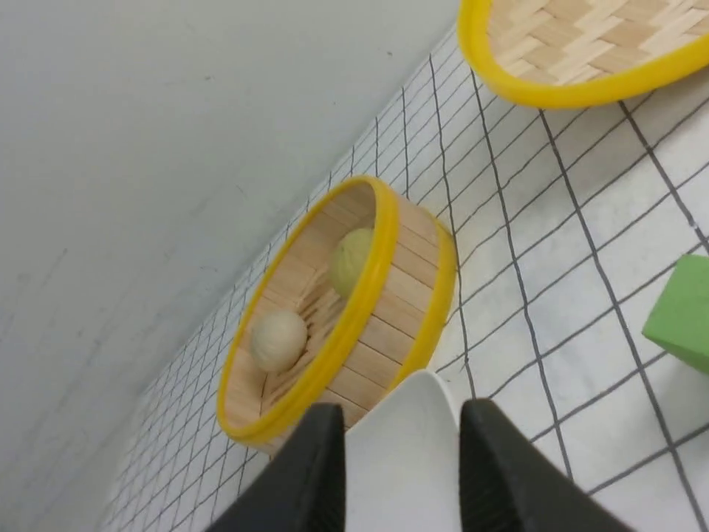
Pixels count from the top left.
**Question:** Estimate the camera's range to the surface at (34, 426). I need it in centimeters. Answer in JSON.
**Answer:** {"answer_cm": 105.5}

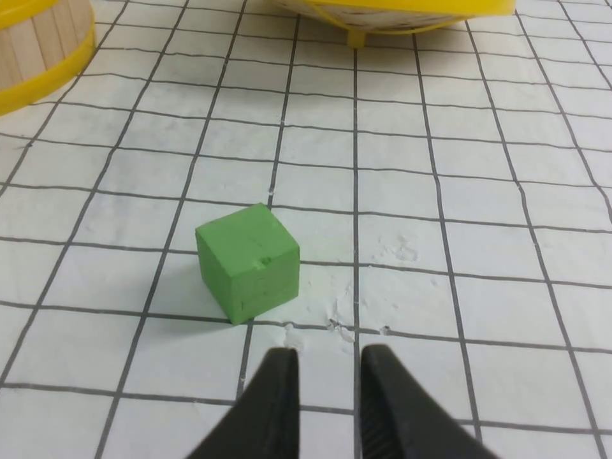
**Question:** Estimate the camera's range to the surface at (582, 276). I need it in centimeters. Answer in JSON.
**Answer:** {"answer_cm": 29.1}

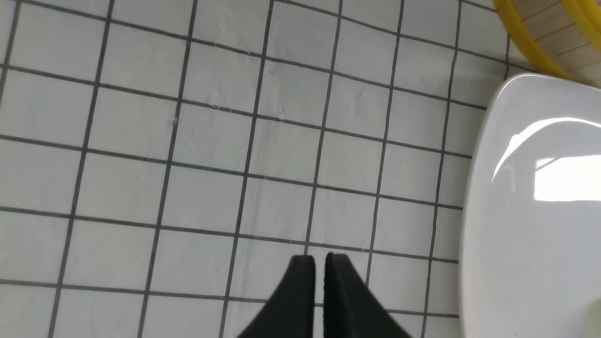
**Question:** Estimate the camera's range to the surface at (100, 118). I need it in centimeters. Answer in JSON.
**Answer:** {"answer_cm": 25.9}

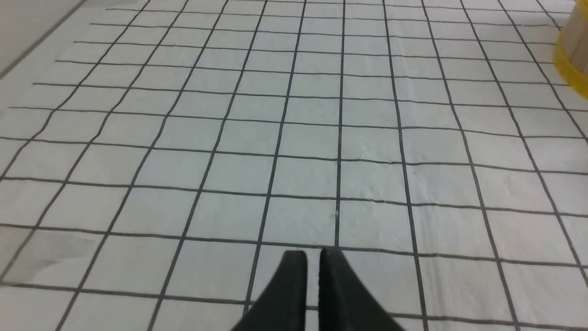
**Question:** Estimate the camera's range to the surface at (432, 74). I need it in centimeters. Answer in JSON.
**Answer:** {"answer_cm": 40.3}

